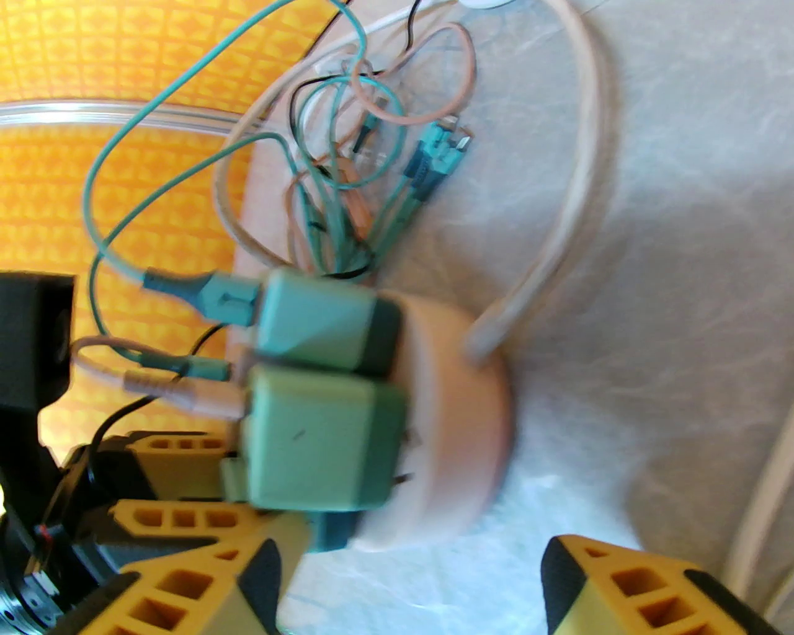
**Question:** Exchanging the green plug with the round pale socket, does the round pale socket travel toward the image's left or right side?
**Answer:** left

**Question:** After swapping the positions of the green plug and the round pale socket in an editor, which side of the round pale socket is the green plug on, right or left?
**Answer:** right

